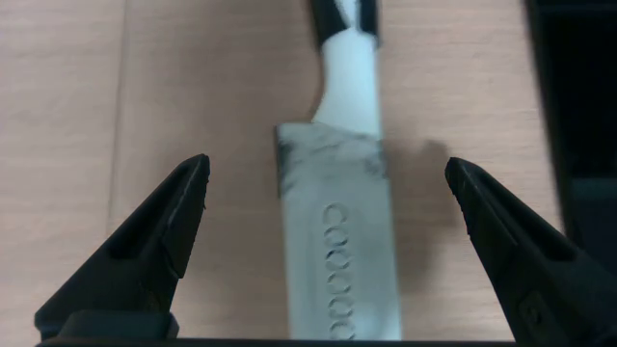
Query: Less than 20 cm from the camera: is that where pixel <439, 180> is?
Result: Yes
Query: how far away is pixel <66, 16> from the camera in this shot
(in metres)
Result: 0.146 m
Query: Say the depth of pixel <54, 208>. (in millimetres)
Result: 127 mm
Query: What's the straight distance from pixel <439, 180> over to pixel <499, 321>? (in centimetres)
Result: 5.7 cm
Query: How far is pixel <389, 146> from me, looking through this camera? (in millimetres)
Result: 131 mm
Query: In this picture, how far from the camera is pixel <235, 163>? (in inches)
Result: 5.1 in
